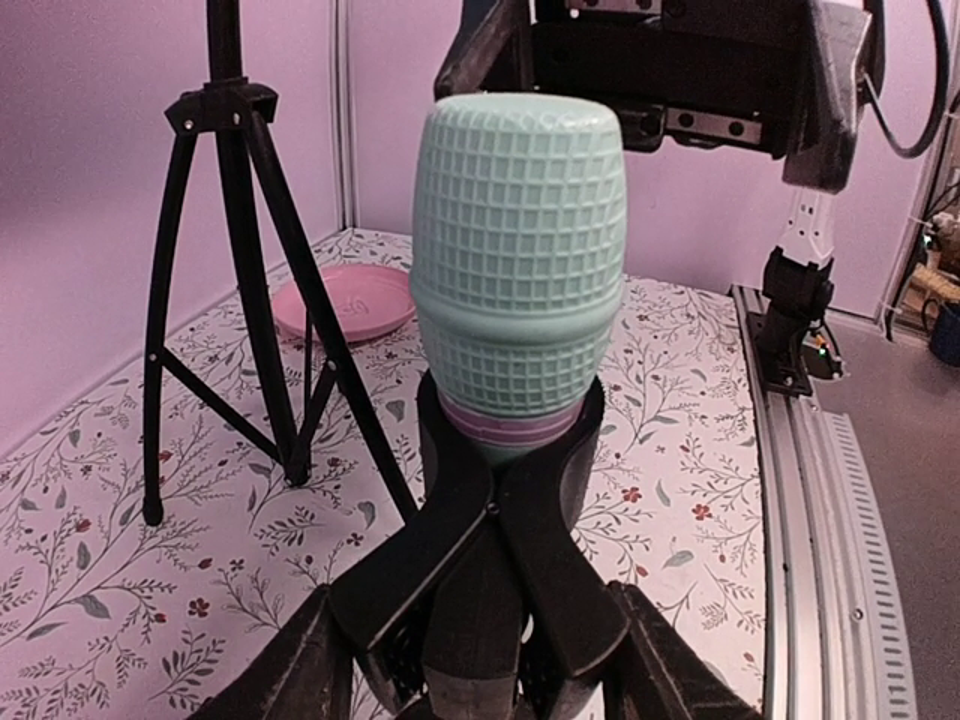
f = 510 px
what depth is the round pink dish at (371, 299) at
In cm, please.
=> about 67.7 cm
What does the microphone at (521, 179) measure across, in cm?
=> about 4.0 cm
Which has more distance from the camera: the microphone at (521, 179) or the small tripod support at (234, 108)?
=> the small tripod support
